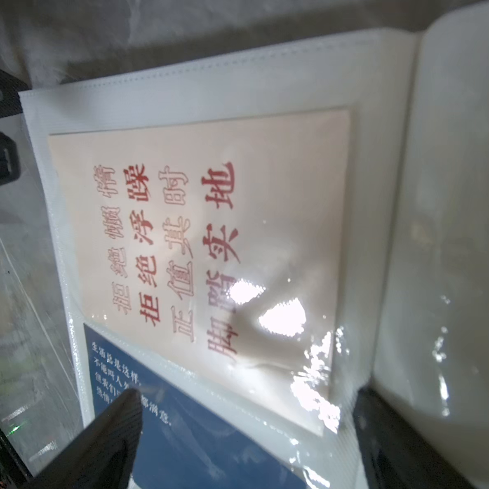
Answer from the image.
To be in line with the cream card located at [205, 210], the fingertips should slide 0.6 inches left.
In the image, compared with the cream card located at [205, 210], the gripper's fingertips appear lower.
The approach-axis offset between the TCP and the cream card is 0.8 inches.
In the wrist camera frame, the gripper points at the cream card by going up.
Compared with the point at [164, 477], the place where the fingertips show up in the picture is higher.
